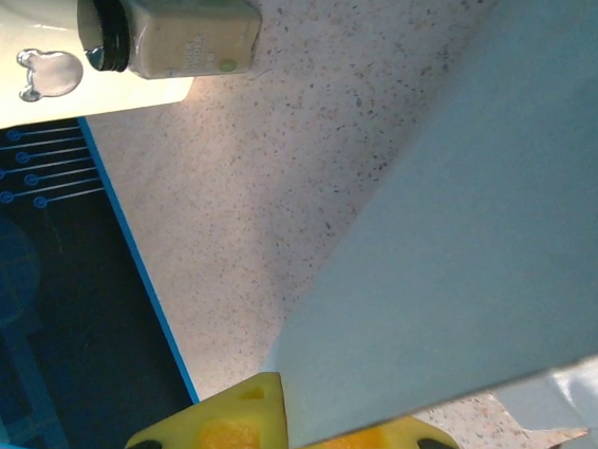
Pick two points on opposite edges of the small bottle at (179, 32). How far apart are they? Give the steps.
Actual size ≈ 10.9 cm
Opposite edges: (78, 28), (255, 36)
Apparent size = sqrt((255 - 78)^2 + (36 - 28)^2) = 177 px
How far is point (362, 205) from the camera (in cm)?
25.8
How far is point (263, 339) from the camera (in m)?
0.400
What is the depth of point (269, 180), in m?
0.321
